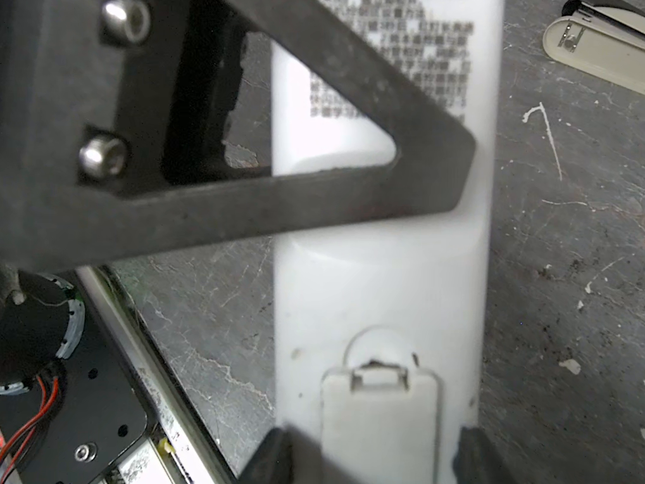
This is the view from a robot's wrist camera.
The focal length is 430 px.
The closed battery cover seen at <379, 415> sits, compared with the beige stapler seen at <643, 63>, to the left in the photo.
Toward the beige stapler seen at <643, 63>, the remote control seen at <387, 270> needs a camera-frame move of 8.6 inches to the right, 4.7 inches up and 10.4 inches forward.
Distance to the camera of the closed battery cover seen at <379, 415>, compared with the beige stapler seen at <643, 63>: closer.
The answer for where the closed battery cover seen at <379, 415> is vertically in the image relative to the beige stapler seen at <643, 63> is down.
